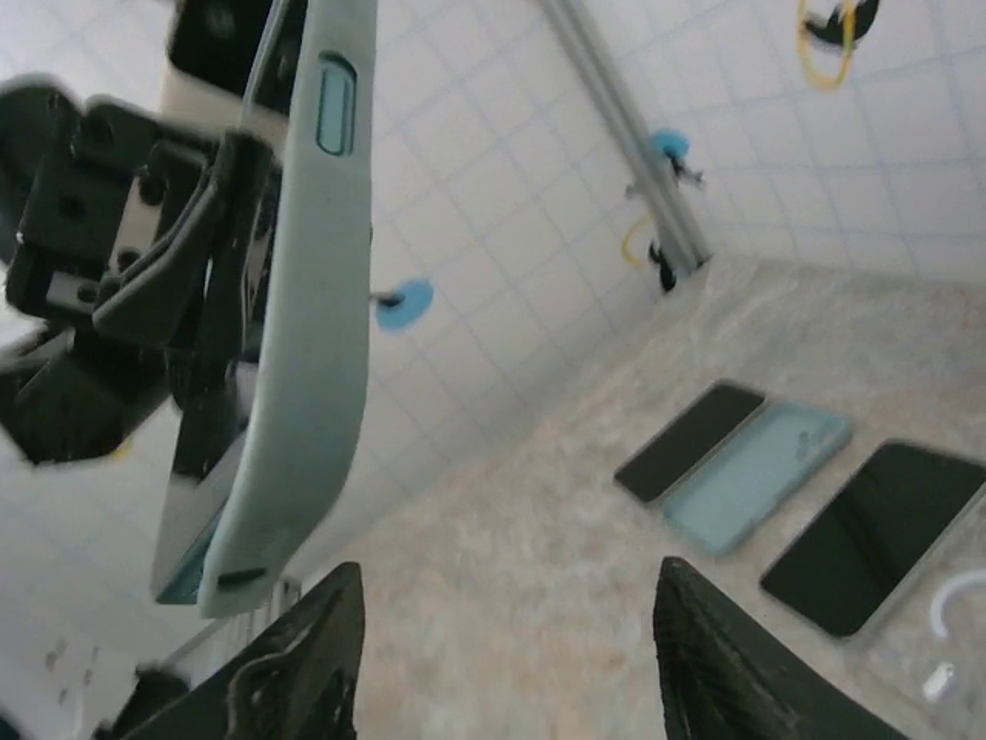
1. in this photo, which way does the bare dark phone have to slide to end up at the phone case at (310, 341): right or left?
Left.
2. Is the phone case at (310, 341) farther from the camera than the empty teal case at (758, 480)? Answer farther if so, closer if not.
Closer.
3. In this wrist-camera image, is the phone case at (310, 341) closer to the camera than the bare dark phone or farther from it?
Closer.
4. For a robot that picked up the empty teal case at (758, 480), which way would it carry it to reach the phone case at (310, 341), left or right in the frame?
Left.
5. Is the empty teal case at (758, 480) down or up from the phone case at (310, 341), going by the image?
Down.
